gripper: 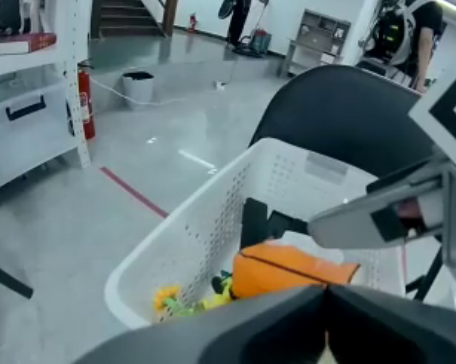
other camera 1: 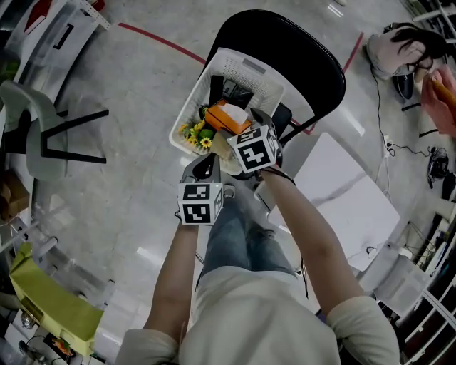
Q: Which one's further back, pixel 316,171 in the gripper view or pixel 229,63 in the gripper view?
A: pixel 229,63 in the gripper view
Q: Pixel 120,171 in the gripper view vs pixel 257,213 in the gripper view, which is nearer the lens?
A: pixel 257,213 in the gripper view
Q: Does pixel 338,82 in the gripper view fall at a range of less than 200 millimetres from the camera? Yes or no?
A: no
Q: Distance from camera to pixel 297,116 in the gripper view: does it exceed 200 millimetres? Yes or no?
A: yes
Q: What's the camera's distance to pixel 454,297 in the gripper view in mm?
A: roughly 303 millimetres
